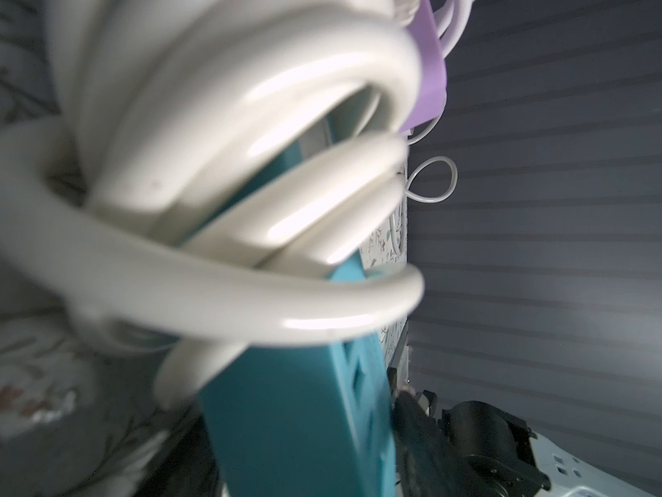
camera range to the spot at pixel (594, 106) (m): 0.486
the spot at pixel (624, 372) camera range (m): 0.513
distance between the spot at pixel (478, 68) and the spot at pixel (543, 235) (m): 0.308
